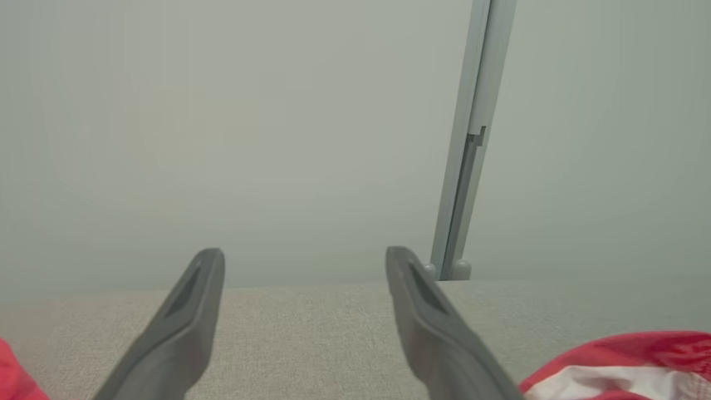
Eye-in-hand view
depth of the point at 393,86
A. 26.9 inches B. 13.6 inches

A. 26.9 inches

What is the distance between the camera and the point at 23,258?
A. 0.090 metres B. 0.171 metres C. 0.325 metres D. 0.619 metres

D. 0.619 metres

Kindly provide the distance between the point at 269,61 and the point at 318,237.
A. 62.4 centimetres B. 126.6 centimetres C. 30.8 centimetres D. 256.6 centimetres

C. 30.8 centimetres

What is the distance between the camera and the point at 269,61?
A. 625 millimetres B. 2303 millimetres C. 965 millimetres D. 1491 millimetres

A. 625 millimetres

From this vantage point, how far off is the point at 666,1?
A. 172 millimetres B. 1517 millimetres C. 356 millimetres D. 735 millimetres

D. 735 millimetres

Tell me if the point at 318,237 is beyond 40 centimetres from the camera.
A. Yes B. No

A. Yes

